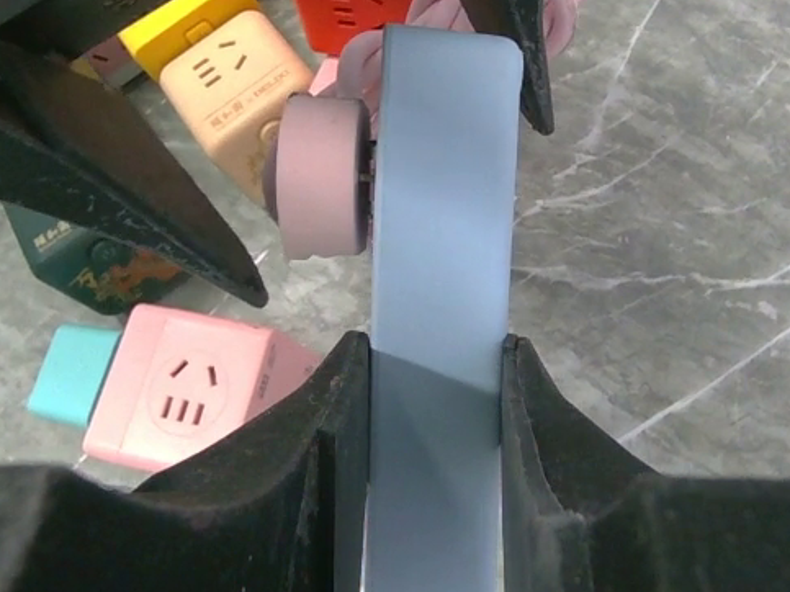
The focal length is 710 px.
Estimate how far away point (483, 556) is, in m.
0.141
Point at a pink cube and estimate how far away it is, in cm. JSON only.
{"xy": [203, 368], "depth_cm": 25.8}
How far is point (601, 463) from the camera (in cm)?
8.1
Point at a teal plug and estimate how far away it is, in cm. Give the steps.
Pixel: (82, 347)
Edges: (55, 419), (90, 327)
Apparent span = √((90 − 55)² + (419 − 327)²) = 98 px
Actual span ≈ 3.8 cm
Depth = focal length × actual span ÷ apparent span = 710 × 3.8 ÷ 98 = 27.5 cm
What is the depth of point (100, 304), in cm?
31.6
